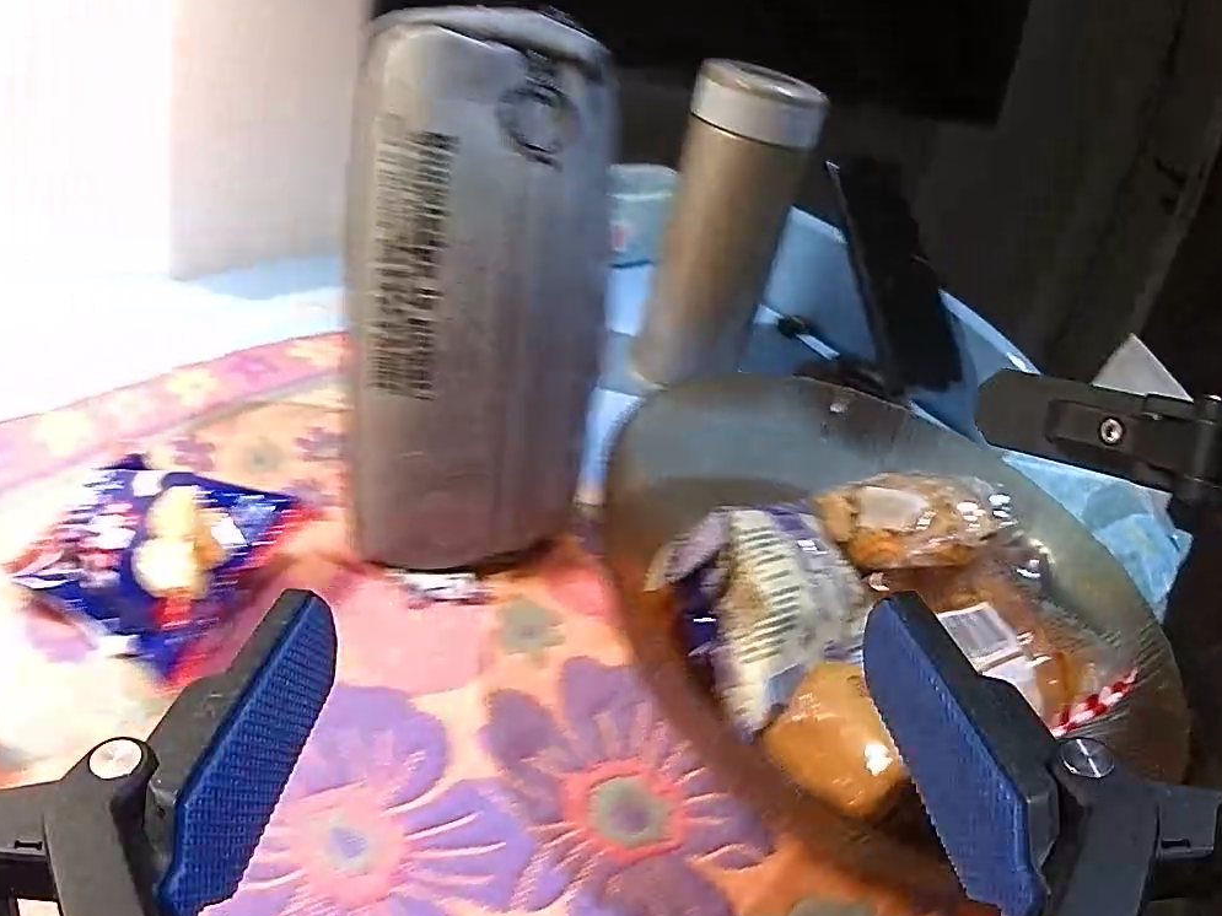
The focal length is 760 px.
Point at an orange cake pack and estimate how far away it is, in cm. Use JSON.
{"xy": [829, 738], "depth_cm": 21.1}
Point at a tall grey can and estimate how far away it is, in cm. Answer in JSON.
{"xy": [475, 290], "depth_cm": 24.0}
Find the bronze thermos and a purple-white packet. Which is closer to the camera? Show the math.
Bronze thermos: pixel (725, 229), depth ≈ 39.8 cm
Purple-white packet: pixel (768, 597), depth ≈ 25.4 cm
Comparison: 25.4 < 39.8
Closer to the camera: purple-white packet
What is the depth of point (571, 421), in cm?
27.9
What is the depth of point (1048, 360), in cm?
204.2
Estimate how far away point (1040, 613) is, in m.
0.273
